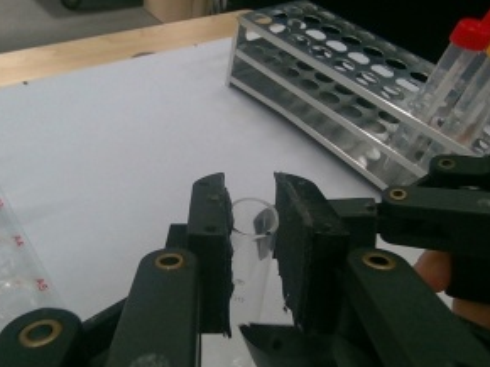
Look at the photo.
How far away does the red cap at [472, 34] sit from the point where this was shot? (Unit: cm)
roughly 21.6 cm
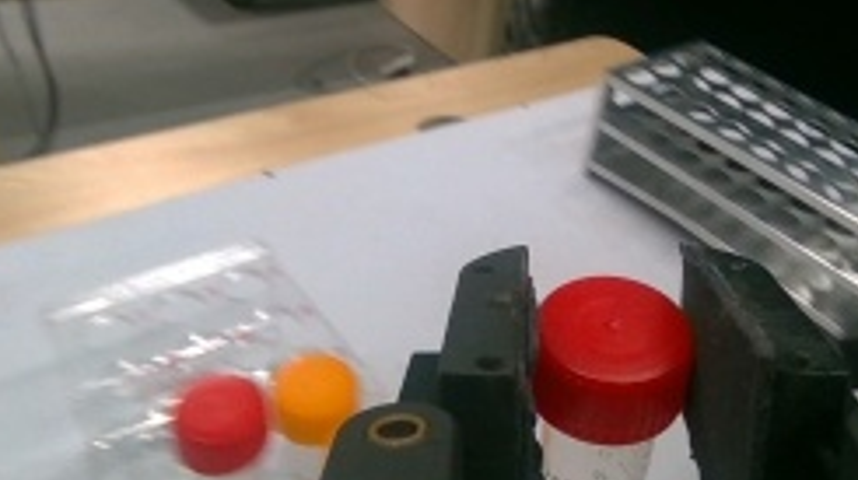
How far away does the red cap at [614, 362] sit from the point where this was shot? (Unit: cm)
roughly 10.0 cm
